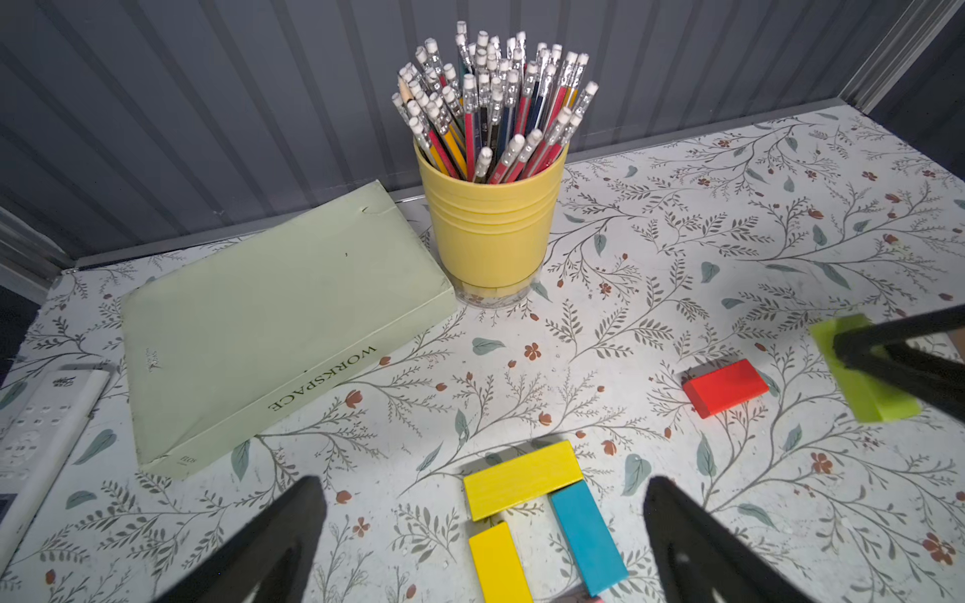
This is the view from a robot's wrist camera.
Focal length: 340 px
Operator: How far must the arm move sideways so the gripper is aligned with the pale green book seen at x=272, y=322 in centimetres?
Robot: left: 19.0cm
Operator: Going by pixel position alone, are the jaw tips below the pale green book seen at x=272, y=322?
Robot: yes
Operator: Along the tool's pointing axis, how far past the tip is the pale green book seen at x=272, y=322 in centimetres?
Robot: 20.3cm
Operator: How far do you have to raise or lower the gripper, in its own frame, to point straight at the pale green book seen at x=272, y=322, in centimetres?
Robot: down: 6.8cm
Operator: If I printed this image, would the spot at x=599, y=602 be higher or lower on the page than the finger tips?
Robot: lower
